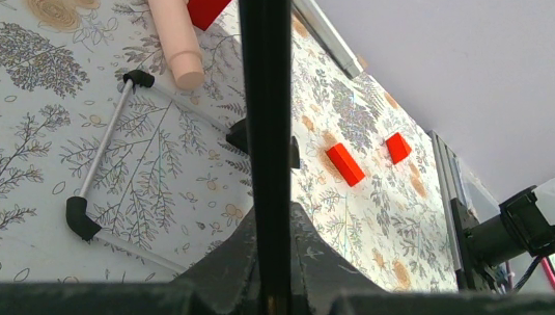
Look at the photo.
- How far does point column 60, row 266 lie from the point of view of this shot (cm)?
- 22.9 centimeters
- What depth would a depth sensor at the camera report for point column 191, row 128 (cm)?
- 36.8 centimeters
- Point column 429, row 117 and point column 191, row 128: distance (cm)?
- 64.7 centimeters
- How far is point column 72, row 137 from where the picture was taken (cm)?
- 27.9 centimeters
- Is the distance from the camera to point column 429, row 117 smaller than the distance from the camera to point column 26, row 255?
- no
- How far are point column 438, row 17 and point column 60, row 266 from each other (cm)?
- 74.0 centimeters
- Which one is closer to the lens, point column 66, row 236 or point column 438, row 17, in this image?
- point column 66, row 236
